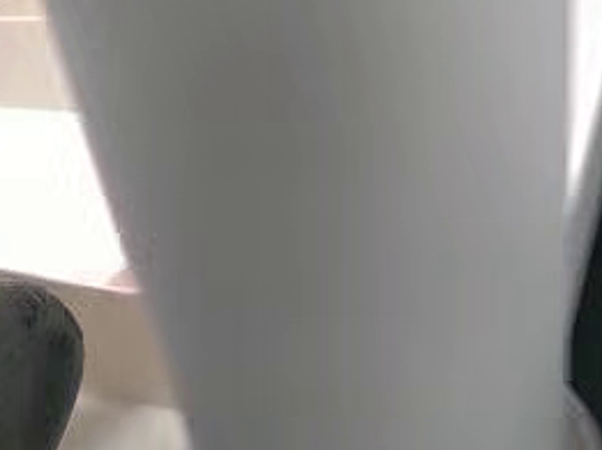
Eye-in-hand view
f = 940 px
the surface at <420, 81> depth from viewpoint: 63 mm.
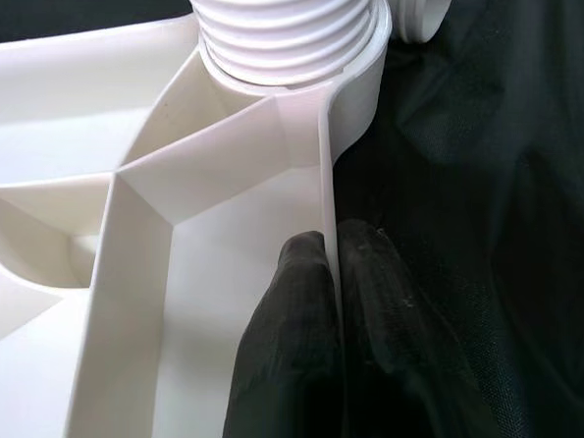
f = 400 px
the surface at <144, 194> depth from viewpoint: 127 mm.
